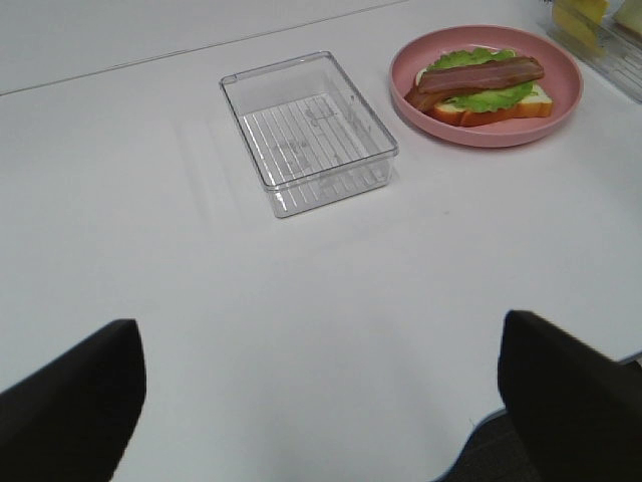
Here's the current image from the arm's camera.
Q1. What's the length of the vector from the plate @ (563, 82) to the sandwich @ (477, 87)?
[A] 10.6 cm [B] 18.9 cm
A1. [A]

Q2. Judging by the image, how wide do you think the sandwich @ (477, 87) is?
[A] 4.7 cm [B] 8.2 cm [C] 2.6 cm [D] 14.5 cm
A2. [D]

